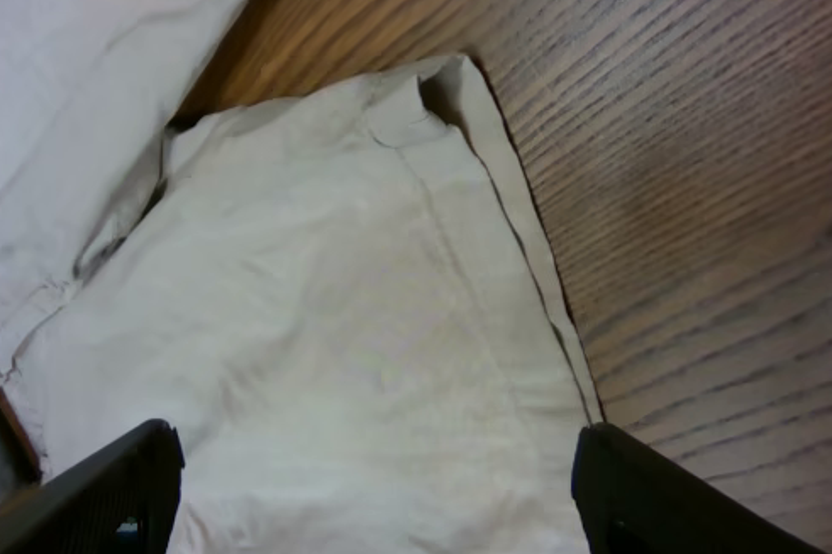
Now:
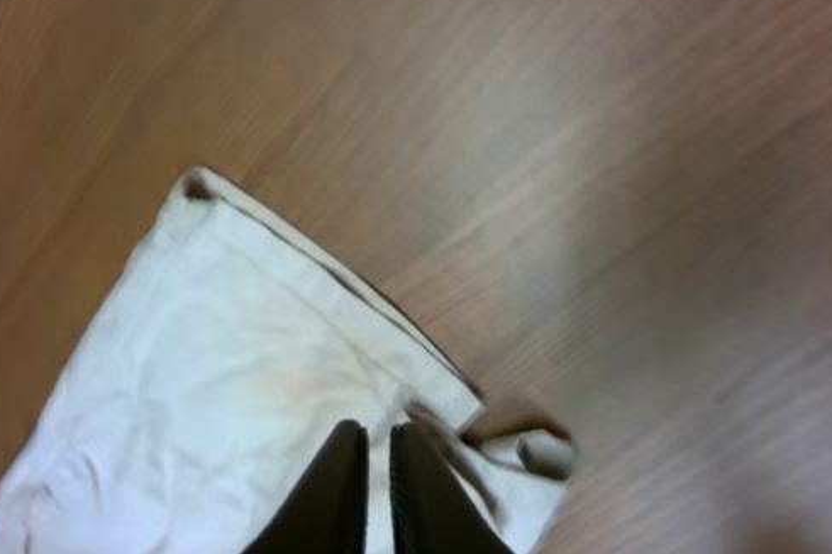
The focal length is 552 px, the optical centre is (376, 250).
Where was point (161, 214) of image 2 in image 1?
out of view
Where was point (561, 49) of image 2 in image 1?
out of view
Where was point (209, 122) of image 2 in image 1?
out of view
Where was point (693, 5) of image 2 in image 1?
out of view
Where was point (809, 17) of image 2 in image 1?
out of view
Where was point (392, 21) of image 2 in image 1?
out of view
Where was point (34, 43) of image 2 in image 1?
out of view
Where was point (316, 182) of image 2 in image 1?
out of view
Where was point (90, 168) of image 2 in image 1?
out of view
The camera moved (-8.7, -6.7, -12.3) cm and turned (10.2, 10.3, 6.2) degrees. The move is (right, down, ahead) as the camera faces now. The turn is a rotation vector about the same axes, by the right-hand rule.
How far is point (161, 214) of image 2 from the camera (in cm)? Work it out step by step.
Match in image 1: out of view, so can't triangulate
Depth ≈ 40.6 cm
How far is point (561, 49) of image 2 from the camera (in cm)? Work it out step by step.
Match in image 1: out of view, so can't triangulate
Depth ≈ 29.6 cm
